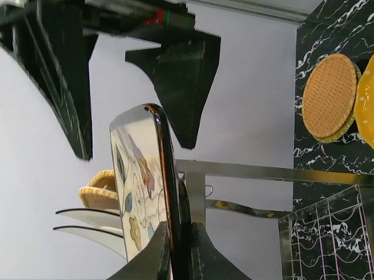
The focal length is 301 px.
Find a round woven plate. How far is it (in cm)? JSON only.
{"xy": [331, 96], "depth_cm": 65.5}
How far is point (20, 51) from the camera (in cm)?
18.3
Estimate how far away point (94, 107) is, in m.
0.75
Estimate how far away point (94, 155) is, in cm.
73.9
